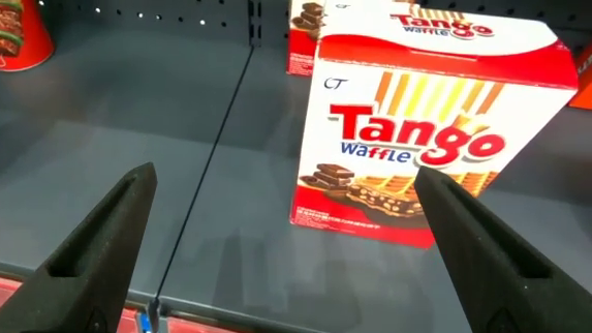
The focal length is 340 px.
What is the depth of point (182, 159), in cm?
28.7
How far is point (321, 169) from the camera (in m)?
0.187
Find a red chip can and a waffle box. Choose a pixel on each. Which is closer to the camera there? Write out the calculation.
Red chip can: at (0, 25), depth: about 31.3 cm
Waffle box: at (443, 84), depth: about 13.3 cm
Depths: 13.3 < 31.3
Answer: waffle box
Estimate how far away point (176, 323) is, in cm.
20.9
